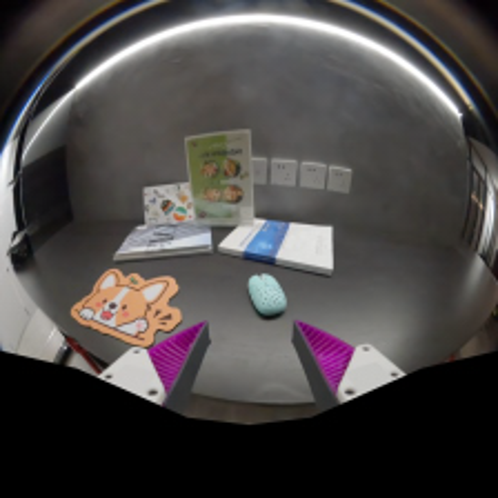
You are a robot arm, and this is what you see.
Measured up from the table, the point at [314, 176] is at 189 mm.
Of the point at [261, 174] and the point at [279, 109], the point at [261, 174] is lower.
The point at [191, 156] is 251 mm above the table.
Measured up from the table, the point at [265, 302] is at 29 mm.
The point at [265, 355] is 0 mm above the table.
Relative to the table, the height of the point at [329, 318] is 0 mm.
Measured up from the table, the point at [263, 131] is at 334 mm.
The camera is 274 mm above the table.
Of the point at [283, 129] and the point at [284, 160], the point at [283, 129] is higher.
